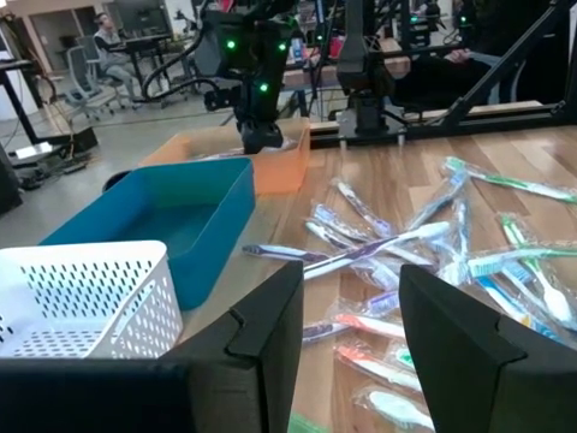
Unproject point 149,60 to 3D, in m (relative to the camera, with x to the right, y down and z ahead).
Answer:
(-1.701, -1.921, 4.931)

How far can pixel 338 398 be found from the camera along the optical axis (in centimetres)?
27.6

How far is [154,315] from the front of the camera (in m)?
0.315

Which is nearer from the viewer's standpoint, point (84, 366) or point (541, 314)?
point (84, 366)

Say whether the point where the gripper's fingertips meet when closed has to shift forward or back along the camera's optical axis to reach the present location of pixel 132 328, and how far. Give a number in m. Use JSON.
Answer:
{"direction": "forward", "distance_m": 0.177}

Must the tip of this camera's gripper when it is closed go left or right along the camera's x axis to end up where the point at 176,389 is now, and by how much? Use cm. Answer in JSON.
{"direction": "left", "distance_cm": 2.8}

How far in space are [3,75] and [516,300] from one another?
4.452 metres

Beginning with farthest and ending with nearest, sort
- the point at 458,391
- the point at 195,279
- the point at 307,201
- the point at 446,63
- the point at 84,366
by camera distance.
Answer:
the point at 446,63, the point at 307,201, the point at 195,279, the point at 458,391, the point at 84,366

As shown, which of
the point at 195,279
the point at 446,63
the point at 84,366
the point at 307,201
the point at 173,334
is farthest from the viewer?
the point at 446,63

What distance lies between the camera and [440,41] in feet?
7.075

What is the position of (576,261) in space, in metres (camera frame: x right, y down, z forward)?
(0.274, 0.043, 0.347)

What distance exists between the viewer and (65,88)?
4702 millimetres

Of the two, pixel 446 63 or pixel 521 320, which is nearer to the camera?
pixel 521 320

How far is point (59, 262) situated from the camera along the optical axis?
37.4cm

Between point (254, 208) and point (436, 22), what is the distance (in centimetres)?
228.5

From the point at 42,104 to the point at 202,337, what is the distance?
5329mm

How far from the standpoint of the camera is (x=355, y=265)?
0.399 metres

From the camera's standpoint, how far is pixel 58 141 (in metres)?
3.841

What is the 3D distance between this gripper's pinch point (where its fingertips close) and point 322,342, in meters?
0.234

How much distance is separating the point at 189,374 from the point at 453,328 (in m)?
0.054

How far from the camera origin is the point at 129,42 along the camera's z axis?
4.755 m

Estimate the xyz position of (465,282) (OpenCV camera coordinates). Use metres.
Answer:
(0.161, 0.059, 0.339)

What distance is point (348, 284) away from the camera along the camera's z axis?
38.6 cm

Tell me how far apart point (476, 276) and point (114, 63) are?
5.480 meters

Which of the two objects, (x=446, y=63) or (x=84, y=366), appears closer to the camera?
(x=84, y=366)

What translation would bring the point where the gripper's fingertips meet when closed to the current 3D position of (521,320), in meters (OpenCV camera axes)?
(0.165, 0.062, 0.183)

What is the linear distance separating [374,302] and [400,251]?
9.0 cm
